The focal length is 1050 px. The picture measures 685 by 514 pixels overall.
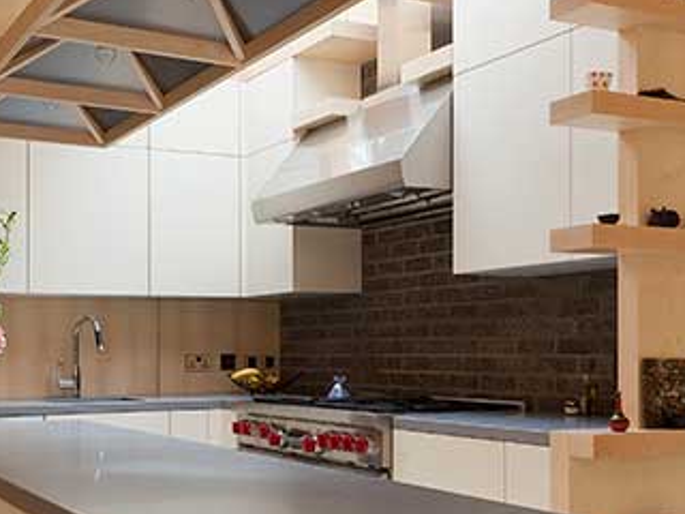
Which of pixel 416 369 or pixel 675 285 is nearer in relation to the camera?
pixel 675 285

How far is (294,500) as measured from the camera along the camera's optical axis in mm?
1758

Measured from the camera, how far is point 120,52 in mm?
2821

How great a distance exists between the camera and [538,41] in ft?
11.7

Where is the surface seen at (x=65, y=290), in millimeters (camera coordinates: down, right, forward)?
(158, -1326, 4957)

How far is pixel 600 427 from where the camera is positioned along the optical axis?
332 centimetres

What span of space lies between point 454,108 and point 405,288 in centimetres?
119

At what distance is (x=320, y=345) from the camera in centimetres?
557

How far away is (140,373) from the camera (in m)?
5.48

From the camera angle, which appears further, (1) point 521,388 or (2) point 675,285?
(1) point 521,388

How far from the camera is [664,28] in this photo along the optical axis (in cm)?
326

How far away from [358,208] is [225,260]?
107 cm

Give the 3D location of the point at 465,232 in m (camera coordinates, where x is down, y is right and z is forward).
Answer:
(-0.09, 0.45, 3.92)

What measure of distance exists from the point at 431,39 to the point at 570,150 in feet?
4.51

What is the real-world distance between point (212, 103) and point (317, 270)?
3.46 feet

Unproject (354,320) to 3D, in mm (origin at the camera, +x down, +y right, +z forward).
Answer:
(318, 57, 5303)

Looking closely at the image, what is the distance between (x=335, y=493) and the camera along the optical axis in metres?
1.84

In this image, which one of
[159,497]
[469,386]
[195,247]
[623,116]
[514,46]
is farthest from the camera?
[195,247]

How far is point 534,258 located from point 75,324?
2.68 metres

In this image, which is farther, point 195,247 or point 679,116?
point 195,247

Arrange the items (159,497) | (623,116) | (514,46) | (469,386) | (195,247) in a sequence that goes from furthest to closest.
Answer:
(195,247)
(469,386)
(514,46)
(623,116)
(159,497)

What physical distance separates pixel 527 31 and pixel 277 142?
5.89ft

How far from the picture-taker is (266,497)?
177 centimetres
